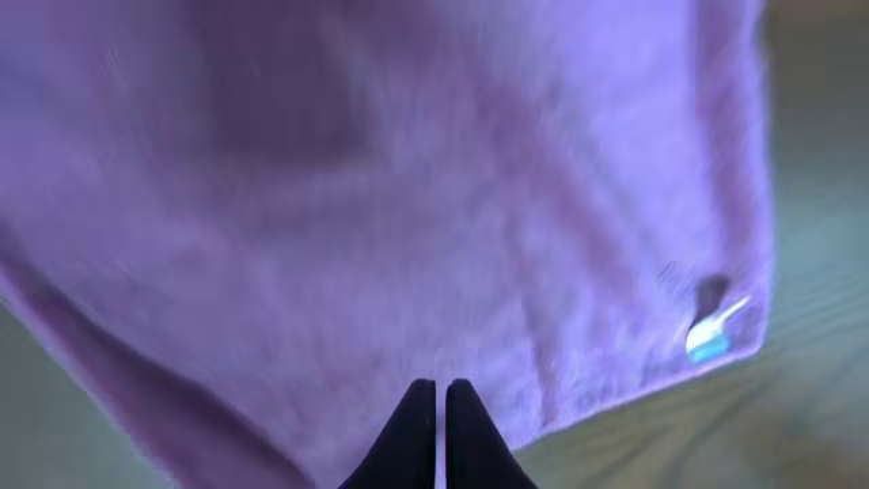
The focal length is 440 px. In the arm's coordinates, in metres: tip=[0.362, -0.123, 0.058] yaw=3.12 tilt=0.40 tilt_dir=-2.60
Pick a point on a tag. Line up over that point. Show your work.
Tag: pixel (705, 333)
Going straight down, the gripper lands at: (371, 294)
Gap right in the picture ~ 0.170 m
Gap up in the picture ~ -0.040 m
Picture right, in the arm's axes = (cos(yaw), sin(yaw)) = (cos(3.12), sin(3.12)) = (-1.000, 0.022)
Picture up, in the arm's axes = (-sin(yaw), cos(yaw)) = (-0.022, -1.000)
Move = gap right * picture right + gap up * picture up = 0.170 * (-1.000, 0.022) + (-0.040) * (-0.022, -1.000) = (-0.169, 0.044) m
Goal = tip + move = (0.362, -0.123) + (-0.169, 0.044) = (0.193, -0.079) m
Length of the move = sqrt((-0.169)**2 + 0.044**2) = 0.175 m
Lined up already (within 0.02 m)? 0.175 >= 0.02, so no
